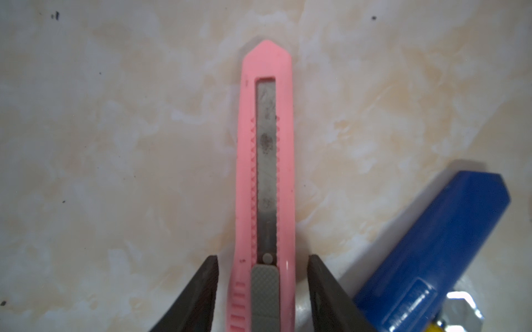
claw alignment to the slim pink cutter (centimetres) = 0.2 to the right / 8.7 up
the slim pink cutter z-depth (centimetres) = 9.1
